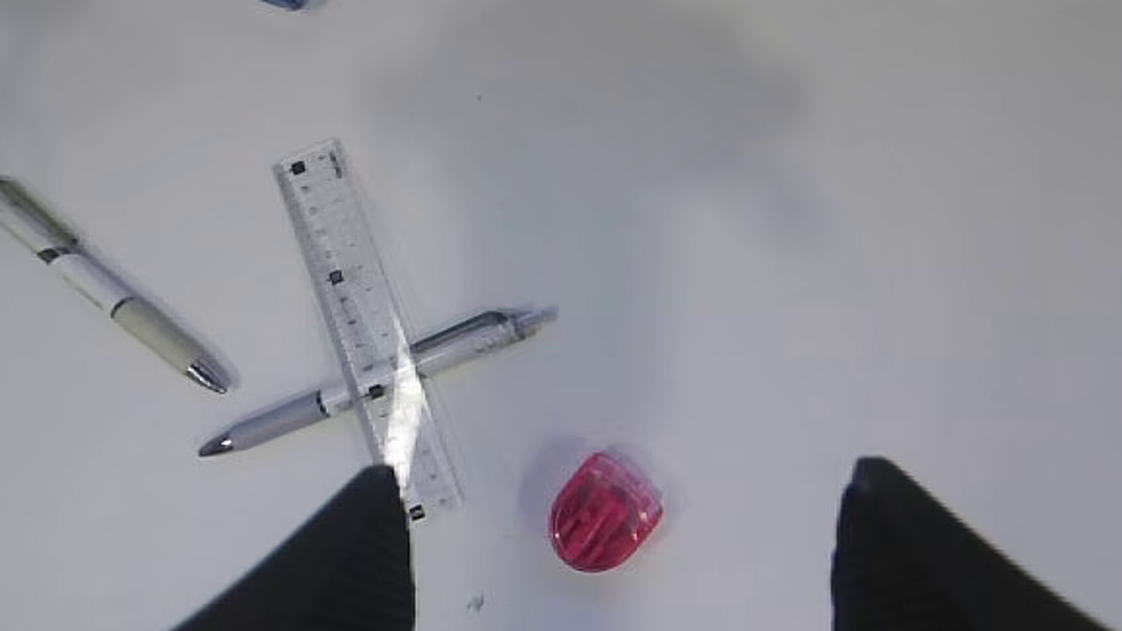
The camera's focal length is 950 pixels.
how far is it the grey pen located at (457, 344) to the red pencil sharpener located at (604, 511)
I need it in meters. Best guess: 0.088 m.
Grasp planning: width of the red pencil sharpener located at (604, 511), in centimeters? Close to 4.6 cm.
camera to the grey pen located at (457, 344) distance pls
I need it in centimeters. About 37.9 cm from the camera.
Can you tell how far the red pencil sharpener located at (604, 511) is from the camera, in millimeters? Maybe 365 mm.
